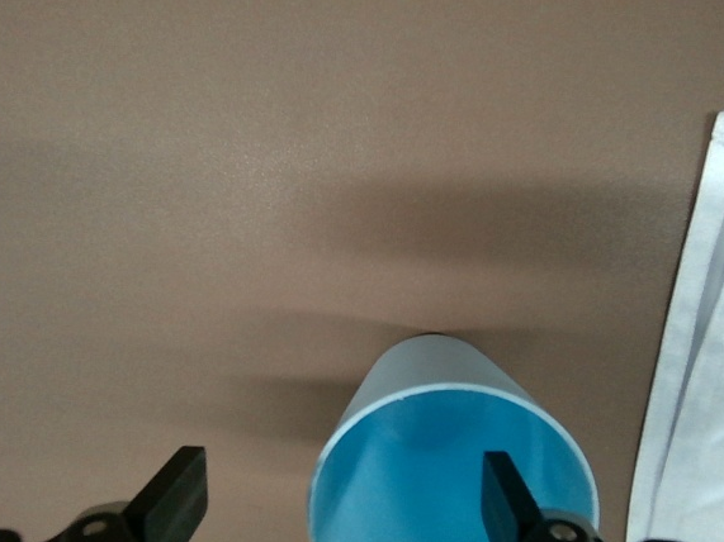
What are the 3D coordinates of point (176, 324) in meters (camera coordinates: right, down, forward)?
(-0.080, 0.023, 0.213)

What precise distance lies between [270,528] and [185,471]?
10.9cm

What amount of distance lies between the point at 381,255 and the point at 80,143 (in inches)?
5.17

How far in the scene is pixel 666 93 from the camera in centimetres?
18.3

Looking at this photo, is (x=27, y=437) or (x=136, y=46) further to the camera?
(x=27, y=437)

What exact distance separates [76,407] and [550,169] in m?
0.229

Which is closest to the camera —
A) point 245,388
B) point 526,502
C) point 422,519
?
point 526,502

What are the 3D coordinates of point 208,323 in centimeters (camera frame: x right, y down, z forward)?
(-6.6, 2.3, 21.1)

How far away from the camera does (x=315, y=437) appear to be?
0.215 m

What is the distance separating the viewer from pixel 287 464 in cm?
21.8

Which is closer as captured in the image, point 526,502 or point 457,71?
point 526,502

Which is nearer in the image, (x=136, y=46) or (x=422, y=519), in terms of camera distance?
(x=422, y=519)

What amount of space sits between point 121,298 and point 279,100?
0.108 m

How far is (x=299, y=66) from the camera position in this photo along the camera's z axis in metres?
0.193

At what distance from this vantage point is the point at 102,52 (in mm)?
199

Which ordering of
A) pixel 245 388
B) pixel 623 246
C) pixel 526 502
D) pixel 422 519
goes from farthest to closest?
pixel 245 388, pixel 623 246, pixel 422 519, pixel 526 502

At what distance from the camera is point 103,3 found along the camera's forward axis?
0.643ft

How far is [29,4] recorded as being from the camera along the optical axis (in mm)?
198

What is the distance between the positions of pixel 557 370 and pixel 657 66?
0.123m

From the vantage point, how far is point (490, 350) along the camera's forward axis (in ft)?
0.666

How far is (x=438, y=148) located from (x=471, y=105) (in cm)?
2.0

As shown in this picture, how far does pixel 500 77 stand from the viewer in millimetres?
188

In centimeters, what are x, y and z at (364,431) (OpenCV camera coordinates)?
(0.1, 6.6, 19.9)
